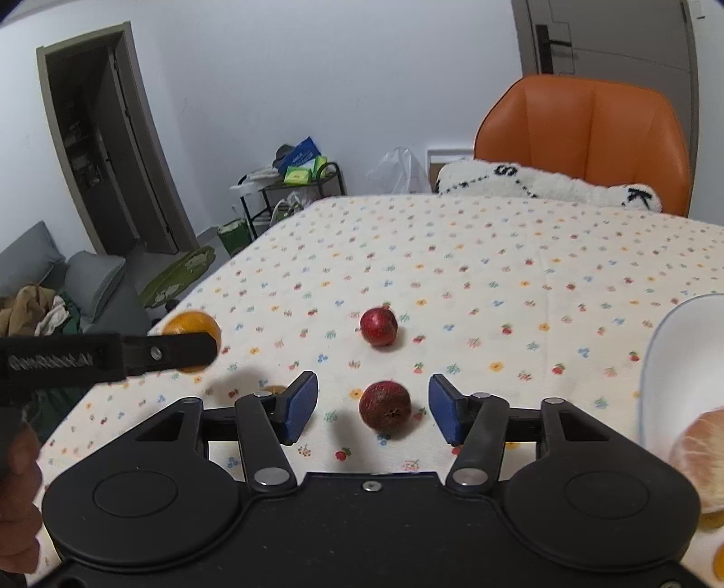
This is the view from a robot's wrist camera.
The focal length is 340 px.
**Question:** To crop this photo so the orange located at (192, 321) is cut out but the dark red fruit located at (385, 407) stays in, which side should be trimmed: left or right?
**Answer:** left

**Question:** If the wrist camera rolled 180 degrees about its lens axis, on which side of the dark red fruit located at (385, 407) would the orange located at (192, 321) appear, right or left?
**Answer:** right

